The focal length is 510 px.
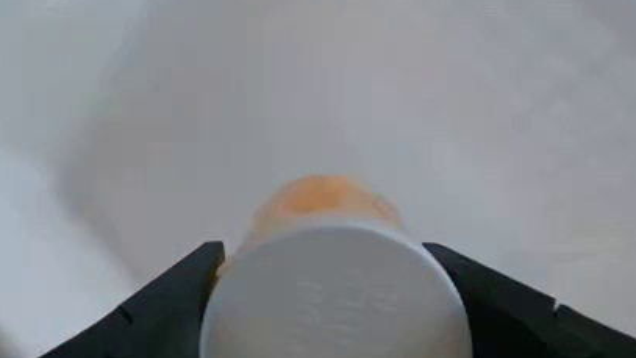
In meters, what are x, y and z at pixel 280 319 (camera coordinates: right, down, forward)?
(-0.006, 0.022, 0.079)

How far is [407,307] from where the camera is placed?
80 millimetres

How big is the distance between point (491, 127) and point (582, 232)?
0.103 m

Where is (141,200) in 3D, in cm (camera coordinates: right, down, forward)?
(-14.3, 1.8, 40.0)

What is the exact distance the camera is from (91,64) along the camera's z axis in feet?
1.047

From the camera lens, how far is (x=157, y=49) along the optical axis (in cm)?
36.4

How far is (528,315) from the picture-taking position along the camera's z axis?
0.241ft

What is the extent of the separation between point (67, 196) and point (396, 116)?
27.7cm

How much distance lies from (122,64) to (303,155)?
159 mm

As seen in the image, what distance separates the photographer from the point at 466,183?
43.1 cm

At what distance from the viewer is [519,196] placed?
0.415m

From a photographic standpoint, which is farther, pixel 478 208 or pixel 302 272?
pixel 478 208

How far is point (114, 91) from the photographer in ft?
1.186

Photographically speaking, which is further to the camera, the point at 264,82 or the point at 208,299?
the point at 264,82

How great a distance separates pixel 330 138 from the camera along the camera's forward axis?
43.0cm

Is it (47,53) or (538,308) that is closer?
(538,308)

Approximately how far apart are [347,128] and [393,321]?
1.180 ft

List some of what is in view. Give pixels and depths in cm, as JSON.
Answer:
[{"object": "orange bottle", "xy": [335, 336], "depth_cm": 8.0}]
